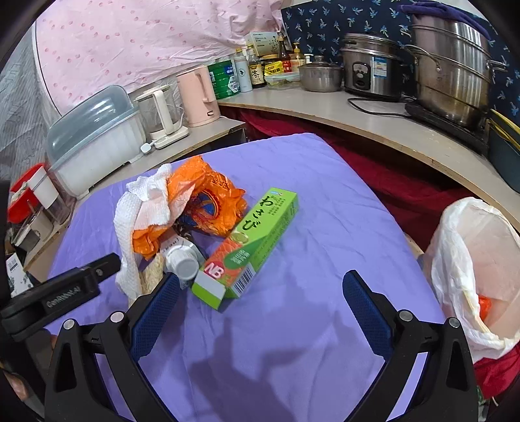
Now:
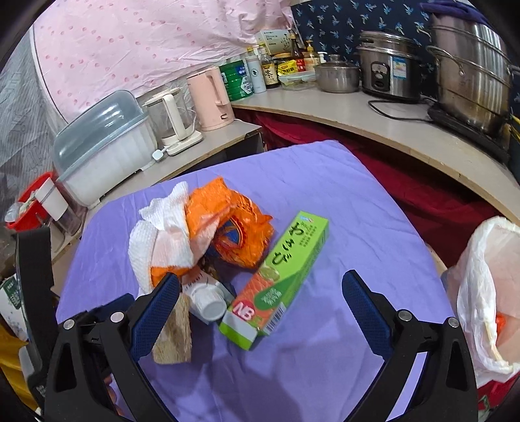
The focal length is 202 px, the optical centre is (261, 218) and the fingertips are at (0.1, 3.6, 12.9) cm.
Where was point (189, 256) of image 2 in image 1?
[166, 213]
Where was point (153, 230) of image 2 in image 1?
[138, 201]
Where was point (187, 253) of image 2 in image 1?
[165, 212]
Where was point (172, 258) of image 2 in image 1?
[151, 219]
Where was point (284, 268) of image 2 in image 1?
[253, 232]
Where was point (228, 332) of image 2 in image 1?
[200, 292]
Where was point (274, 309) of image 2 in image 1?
[242, 268]
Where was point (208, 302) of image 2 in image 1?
[181, 259]
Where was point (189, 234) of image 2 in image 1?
[168, 197]
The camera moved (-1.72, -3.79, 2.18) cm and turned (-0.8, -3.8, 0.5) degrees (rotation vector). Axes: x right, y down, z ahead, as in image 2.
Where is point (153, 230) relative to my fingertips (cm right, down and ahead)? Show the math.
Same point in image 1: (138, 201)
Lens distortion: too large to triangulate
Depth by eye ≈ 20.7 cm
Right of the camera ≈ -12.3 cm
Down from the camera ≈ 1.5 cm
From the fingertips = (right, down, depth) - fingertips = (-12.3, 1.5, 20.7) - (0.1, 3.6, 12.9) = (-12.4, -2.1, 7.8) cm
Between the fingers? no
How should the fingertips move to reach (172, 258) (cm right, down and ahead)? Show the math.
Same point in image 1: (151, 219)
Lens distortion: too large to triangulate
Depth by eye ≈ 17.1 cm
Right of the camera ≈ -8.3 cm
Down from the camera ≈ 3.7 cm
From the fingertips = (right, down, depth) - fingertips = (-8.3, 3.7, 17.1) - (0.1, 3.6, 12.9) = (-8.4, 0.1, 4.2) cm
Between the fingers? no
